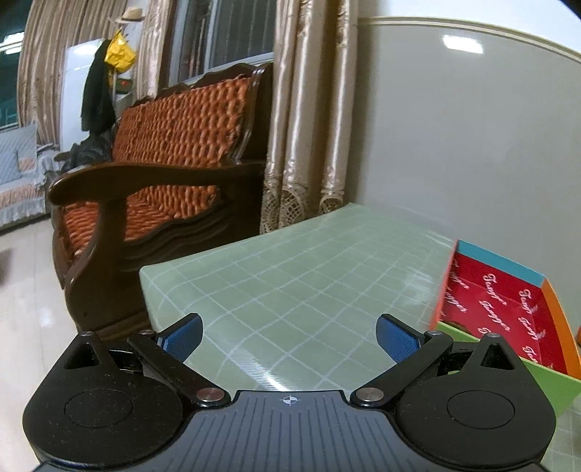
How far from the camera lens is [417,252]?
1.407 ft

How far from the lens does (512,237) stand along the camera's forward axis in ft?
1.536

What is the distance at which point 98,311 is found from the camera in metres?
0.512

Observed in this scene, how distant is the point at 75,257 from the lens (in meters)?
0.497

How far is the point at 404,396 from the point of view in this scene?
0.187 feet

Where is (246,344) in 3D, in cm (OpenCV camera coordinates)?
(-3.7, 7.9, 21.6)

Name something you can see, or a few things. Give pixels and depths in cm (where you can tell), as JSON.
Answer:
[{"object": "wooden sofa", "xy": [171, 163]}, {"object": "box", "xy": [508, 312], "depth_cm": 27.6}]

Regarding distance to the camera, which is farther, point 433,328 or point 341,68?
point 341,68

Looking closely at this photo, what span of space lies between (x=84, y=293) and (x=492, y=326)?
740mm

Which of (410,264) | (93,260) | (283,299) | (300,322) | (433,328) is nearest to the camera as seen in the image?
(433,328)

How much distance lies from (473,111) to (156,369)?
27.42 inches

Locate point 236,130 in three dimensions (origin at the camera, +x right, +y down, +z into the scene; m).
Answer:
(-0.157, -0.349, 0.728)

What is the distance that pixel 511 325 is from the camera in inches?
9.89

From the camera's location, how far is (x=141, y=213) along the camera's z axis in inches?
36.15

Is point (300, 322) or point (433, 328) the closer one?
point (433, 328)

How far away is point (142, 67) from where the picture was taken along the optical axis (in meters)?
1.369

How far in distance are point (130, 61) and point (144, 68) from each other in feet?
1.152

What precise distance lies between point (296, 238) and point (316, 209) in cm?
31.4
